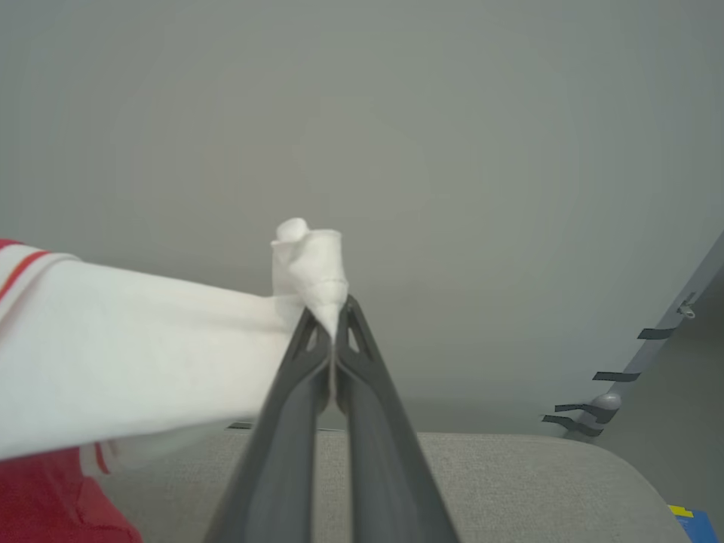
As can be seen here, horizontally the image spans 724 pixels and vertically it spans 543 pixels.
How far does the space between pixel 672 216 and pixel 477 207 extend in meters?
0.216

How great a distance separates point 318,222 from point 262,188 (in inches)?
2.87

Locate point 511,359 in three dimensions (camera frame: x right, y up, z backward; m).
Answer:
(0.219, -0.130, -0.573)

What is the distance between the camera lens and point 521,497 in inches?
14.62

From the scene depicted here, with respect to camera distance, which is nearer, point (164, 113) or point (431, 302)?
point (164, 113)

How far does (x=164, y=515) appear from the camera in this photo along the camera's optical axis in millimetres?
312

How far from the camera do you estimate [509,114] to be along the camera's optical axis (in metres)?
0.363

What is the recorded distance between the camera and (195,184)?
386 millimetres

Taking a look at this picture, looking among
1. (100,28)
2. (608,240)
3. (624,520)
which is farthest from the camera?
(608,240)

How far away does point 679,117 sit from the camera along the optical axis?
0.371 metres

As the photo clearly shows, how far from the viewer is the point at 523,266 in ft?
1.549

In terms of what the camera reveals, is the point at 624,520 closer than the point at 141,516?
No

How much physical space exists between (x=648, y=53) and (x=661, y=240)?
0.216 metres

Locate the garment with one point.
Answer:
(65, 361)

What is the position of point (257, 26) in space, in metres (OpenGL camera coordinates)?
(-0.089, 0.211, -0.305)

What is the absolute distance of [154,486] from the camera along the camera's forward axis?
0.333 metres

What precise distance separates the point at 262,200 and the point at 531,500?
1.330 ft

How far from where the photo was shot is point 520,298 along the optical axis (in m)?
0.504
